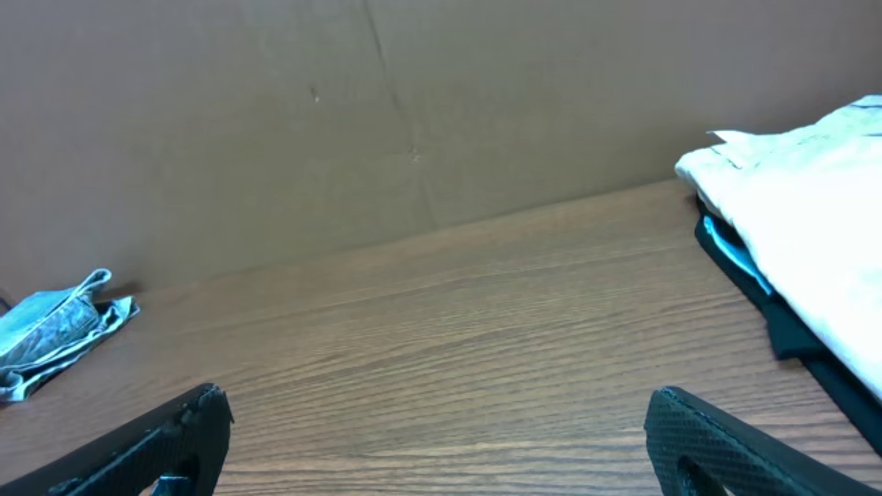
how much to nudge the hand left or right for the cloth near x=788, y=185
Measure in cm. Tell me briefly.
Should be 31.2 centimetres right.
How far away from the viewer does the cloth near x=788, y=185 sit? Measure in cm. Answer in a sentence.
It's roughly 39.5 centimetres from the lens.
